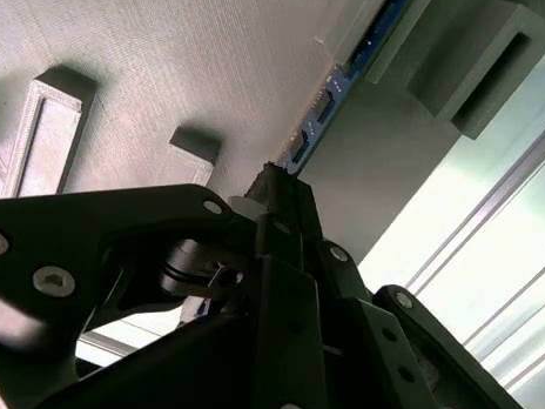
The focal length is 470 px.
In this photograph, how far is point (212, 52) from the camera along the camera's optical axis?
15.3 cm

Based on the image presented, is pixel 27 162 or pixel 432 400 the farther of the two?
pixel 27 162

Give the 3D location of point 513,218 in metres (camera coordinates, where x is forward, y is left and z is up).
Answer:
(0.191, -0.097, -0.006)

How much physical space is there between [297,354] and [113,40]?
121mm

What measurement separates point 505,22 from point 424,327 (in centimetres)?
8.3

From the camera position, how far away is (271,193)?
137mm

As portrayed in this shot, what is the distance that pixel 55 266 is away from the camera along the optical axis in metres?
0.075

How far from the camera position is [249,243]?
114 millimetres

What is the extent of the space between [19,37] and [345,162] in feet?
0.389

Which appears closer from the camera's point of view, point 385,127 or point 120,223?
point 120,223

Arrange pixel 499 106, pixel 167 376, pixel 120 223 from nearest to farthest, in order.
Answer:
pixel 167 376, pixel 120 223, pixel 499 106

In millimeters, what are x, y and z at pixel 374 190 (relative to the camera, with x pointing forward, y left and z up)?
(179, -38, 5)

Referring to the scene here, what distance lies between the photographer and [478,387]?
0.098 metres

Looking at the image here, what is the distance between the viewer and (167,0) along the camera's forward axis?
145 millimetres

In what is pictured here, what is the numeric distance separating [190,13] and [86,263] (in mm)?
98

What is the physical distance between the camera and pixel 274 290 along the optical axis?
9.1 cm

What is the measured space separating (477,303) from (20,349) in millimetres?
197

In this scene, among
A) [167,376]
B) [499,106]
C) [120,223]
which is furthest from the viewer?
[499,106]

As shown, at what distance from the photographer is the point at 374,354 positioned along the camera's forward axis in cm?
8.6

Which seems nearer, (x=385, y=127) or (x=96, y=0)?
(x=96, y=0)

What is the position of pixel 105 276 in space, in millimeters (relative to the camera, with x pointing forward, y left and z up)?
(86, 32, -14)

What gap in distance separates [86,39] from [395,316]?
0.415 ft

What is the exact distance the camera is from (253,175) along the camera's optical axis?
6.88 inches
